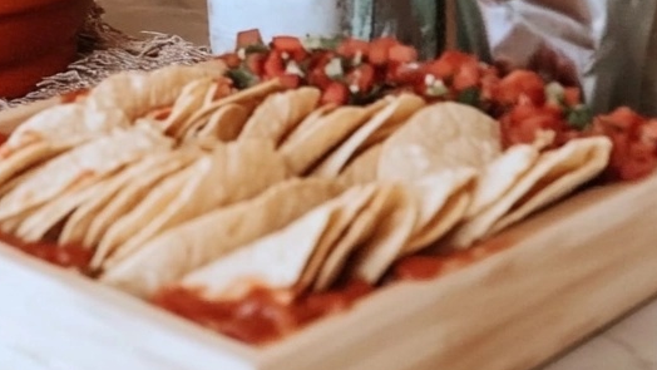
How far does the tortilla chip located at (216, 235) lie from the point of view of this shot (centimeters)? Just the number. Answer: 108.5
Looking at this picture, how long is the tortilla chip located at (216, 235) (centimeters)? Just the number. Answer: 11.6
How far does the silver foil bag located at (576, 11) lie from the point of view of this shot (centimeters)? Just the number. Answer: 125.0
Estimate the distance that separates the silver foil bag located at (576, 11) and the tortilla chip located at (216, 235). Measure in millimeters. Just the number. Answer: 275
